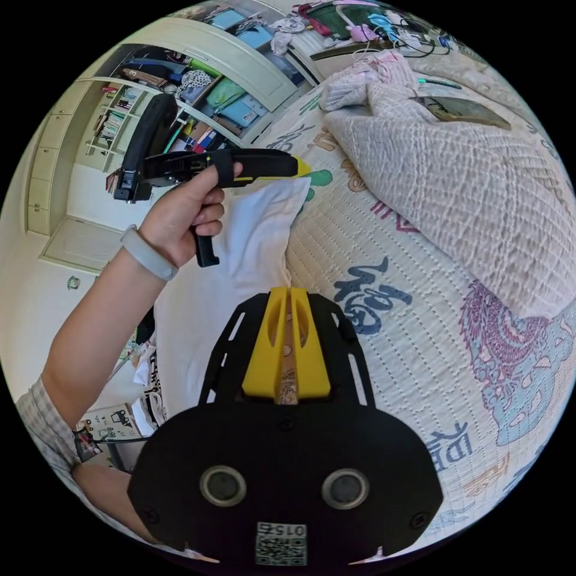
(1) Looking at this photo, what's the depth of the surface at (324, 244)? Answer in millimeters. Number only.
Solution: 168
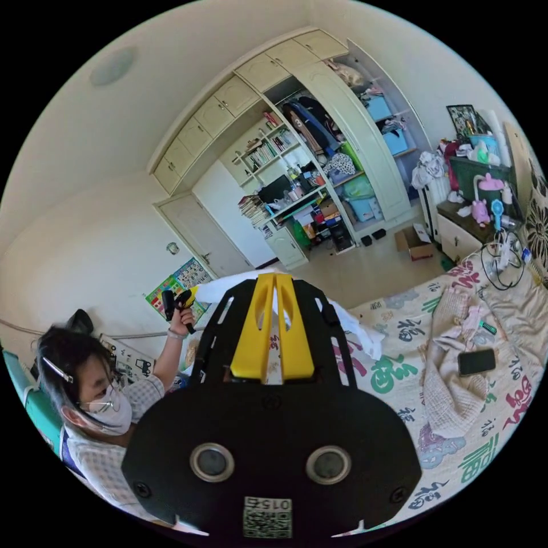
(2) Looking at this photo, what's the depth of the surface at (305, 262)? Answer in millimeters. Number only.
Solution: 2362
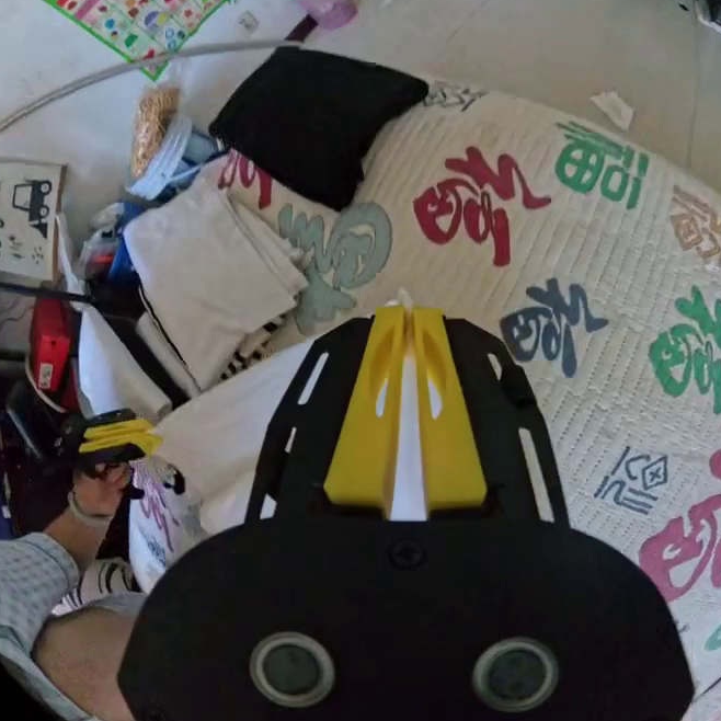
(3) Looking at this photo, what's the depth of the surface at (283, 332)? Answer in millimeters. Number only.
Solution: 352
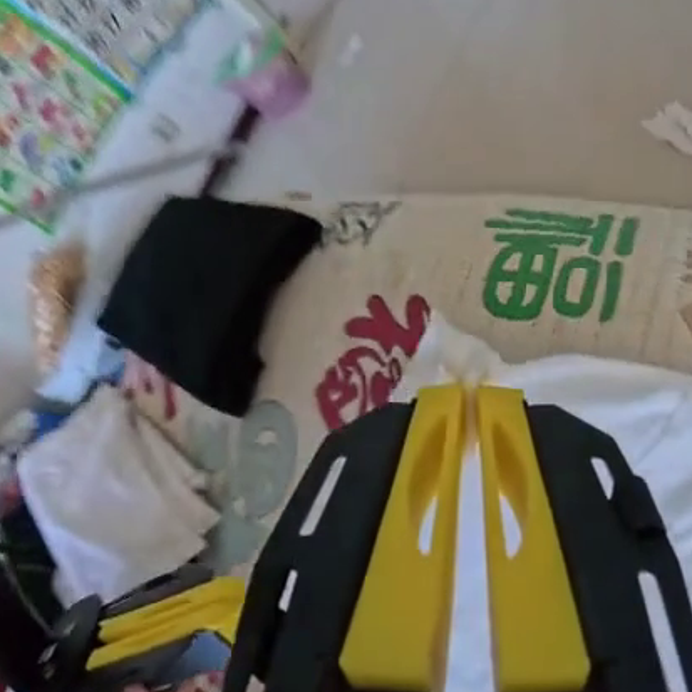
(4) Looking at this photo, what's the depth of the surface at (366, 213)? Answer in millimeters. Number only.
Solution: 400
